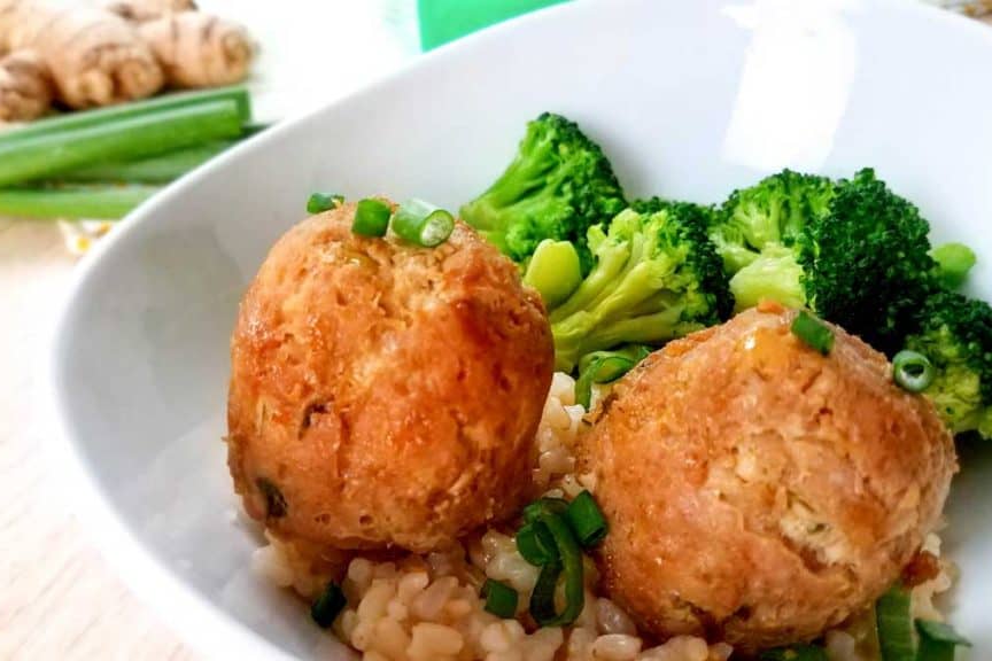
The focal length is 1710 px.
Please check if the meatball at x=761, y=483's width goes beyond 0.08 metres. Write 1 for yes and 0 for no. 0
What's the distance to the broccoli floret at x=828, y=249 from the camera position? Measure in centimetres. 27.0 centimetres from the camera.
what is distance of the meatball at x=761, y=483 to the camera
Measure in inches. Depth: 8.3 inches.
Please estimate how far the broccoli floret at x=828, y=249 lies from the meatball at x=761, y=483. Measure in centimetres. roughly 7.0 centimetres
